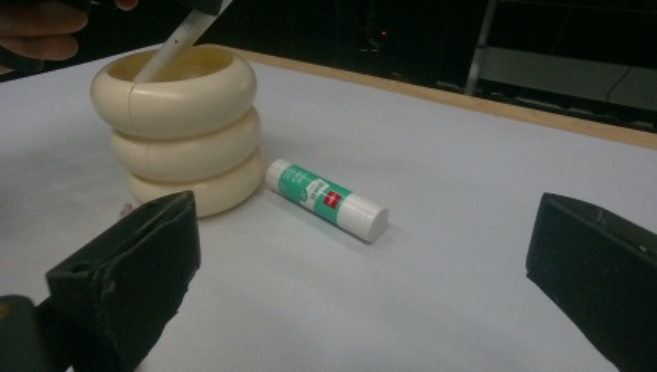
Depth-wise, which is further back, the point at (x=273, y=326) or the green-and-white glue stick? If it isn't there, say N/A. The green-and-white glue stick is the farther one.
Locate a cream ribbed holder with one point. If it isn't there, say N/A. (x=182, y=126)
